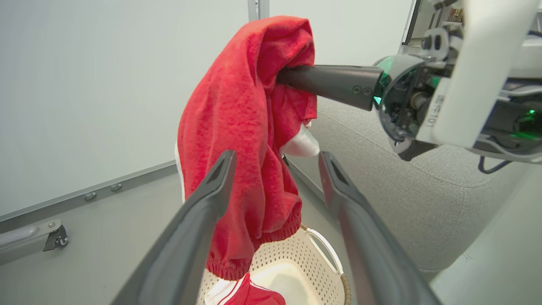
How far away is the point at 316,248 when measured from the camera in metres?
0.482

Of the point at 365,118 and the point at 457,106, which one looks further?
the point at 365,118

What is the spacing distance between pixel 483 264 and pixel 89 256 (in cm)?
118.0

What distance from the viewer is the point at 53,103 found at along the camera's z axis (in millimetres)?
561

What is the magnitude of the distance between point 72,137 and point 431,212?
98.4 cm

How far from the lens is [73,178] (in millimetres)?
684

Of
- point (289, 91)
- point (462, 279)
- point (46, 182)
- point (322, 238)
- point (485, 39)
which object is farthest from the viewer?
point (46, 182)

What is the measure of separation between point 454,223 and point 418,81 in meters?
0.402

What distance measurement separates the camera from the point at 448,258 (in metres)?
0.427

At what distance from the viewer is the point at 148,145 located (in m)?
0.769

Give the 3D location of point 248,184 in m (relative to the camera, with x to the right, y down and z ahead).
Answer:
(-0.014, 0.014, 0.127)

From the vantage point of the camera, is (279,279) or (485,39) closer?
(485,39)

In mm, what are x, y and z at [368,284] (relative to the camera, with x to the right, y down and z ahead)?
(31, 39, 65)

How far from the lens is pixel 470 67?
8.9 centimetres

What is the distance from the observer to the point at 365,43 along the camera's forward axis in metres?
1.096

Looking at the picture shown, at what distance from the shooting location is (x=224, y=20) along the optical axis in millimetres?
695

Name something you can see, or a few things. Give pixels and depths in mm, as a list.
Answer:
- basket (297,258): 560 mm

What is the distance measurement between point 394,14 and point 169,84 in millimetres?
1227
